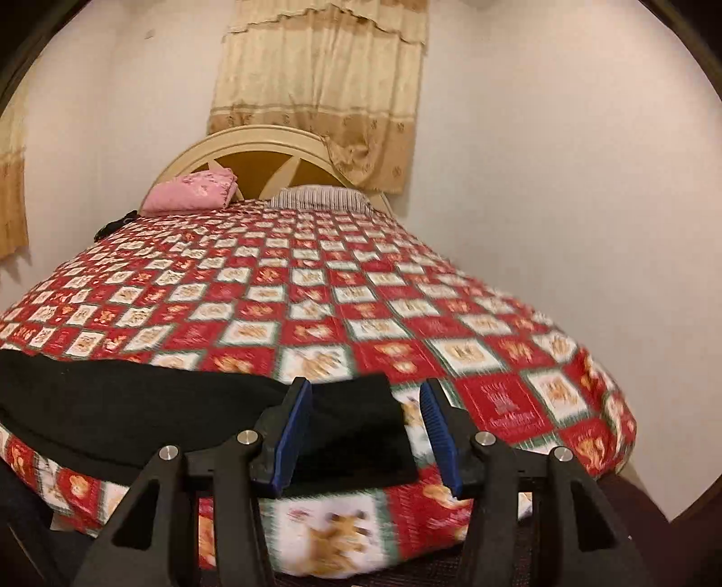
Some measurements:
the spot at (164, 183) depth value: 126.8 cm
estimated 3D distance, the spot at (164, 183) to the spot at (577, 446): 204.1 cm
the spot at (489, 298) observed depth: 56.8 cm
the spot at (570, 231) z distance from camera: 97.1 cm
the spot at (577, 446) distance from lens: 19.1 cm
